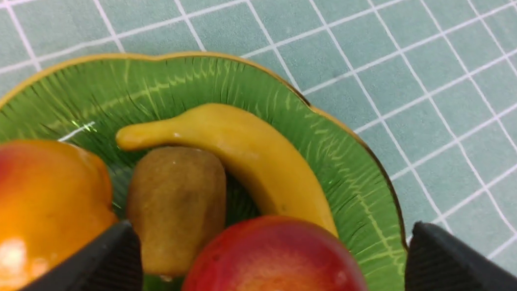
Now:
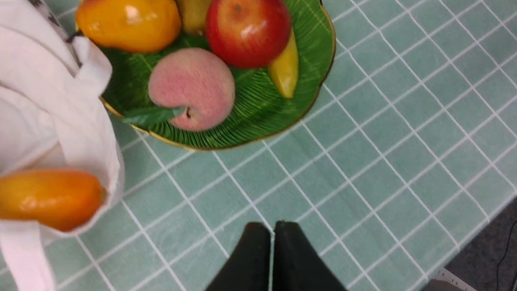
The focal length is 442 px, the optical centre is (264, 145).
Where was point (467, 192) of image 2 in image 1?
out of view
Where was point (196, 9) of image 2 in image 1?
[167, 241]
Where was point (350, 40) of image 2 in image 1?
hidden
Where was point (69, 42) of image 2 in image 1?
out of view
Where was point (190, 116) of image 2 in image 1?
out of view
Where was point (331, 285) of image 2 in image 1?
on the gripper
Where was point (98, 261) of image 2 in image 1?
out of view
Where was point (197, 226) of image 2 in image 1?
out of view
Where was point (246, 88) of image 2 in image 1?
out of view
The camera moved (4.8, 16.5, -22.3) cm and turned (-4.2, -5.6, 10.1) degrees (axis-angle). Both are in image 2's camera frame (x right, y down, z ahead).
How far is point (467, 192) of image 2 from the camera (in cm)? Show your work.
In image 1: out of view, so can't triangulate
Depth ≈ 46.6 cm
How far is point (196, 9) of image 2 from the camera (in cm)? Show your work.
In image 1: (167, 241)
Lens distortion: small
Without the rotation = (167, 241) rotated by (4.2, 5.6, -10.1) degrees = (227, 218)
Shift in y = 218 − 9 = 209 px
Pixels from centre = 218 − 145 = 73 px
Depth = (focal length × move down − pixels from centre × move ahead) / shift = (442 × 16.5 − 73 × (-22.3)) / 209 = (7293 − (-1627.9)) / 209 = 8920.9 / 209 = 42.7 cm
